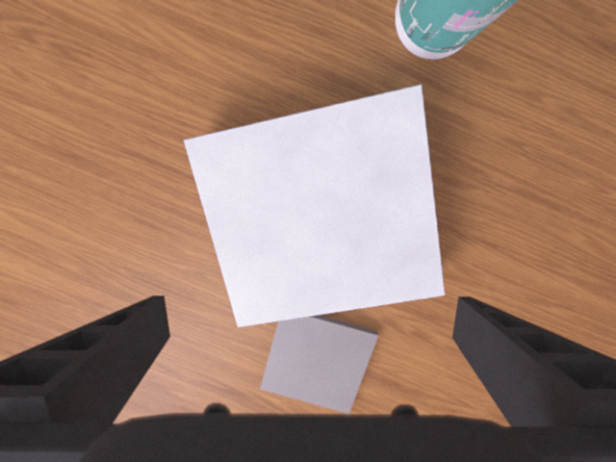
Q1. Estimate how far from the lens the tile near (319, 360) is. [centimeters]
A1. Around 31.6 cm

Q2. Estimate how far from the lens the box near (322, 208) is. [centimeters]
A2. Around 24.5 cm

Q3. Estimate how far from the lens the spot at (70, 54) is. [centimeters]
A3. Around 26.8 cm

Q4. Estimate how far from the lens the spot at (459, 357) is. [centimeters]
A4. Around 31.5 cm

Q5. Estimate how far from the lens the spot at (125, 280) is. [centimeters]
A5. Around 32.0 cm

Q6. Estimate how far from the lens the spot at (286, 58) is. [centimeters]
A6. Around 25.7 cm

